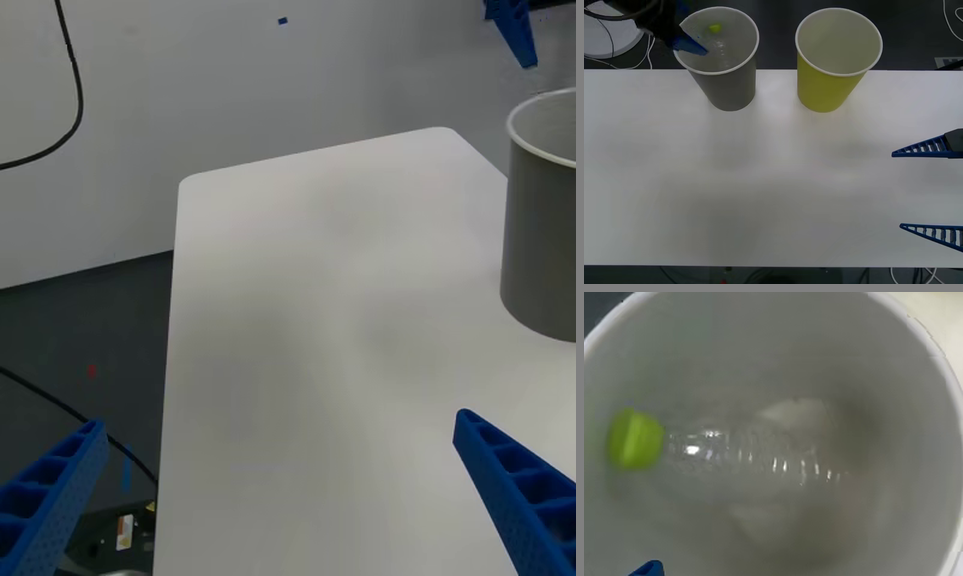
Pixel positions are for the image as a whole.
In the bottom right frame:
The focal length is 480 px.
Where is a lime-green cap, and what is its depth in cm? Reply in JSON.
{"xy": [635, 440], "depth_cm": 27.9}
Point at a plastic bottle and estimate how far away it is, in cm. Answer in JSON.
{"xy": [739, 459], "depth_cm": 39.9}
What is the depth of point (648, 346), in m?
0.262
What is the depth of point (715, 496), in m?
0.386
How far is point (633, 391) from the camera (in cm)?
27.4
